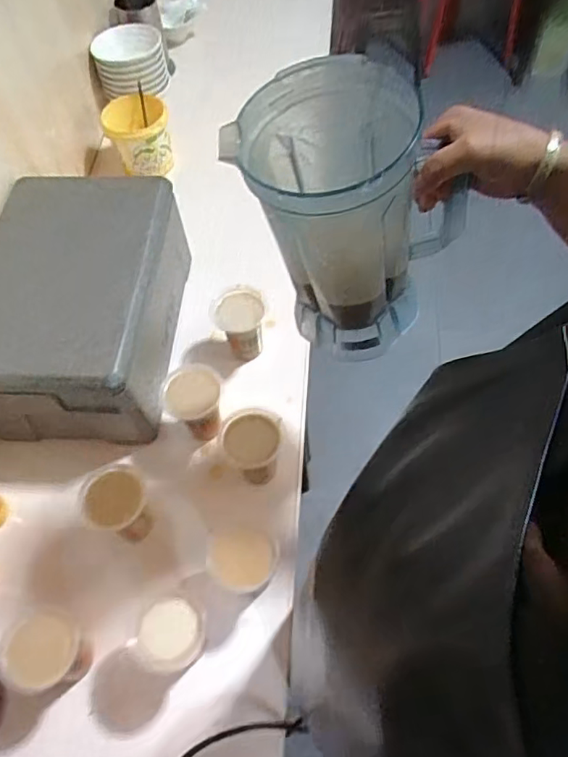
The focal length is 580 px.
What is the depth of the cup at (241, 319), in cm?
95.0
